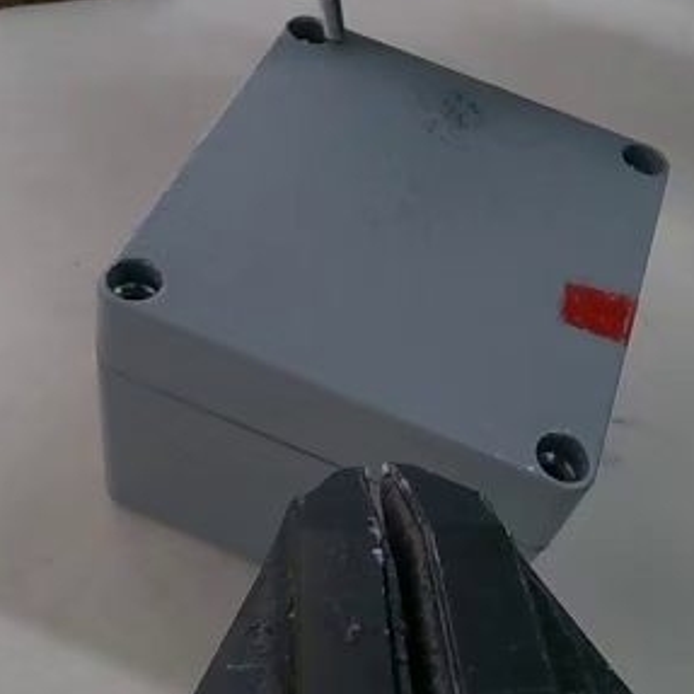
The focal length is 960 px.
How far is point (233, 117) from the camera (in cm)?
15.0
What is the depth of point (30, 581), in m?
0.164
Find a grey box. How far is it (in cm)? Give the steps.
Pixel: (390, 267)
Edges: (140, 232), (611, 414)
Size in the image = √((611 − 140)² + (414 − 232)²) = 505 px
Physical size ≈ 7.0 cm
Distance from the camera = focal length × physical size / size in the image = 960 × 7.0 / 505 = 13.3 cm
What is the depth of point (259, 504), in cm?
15.2
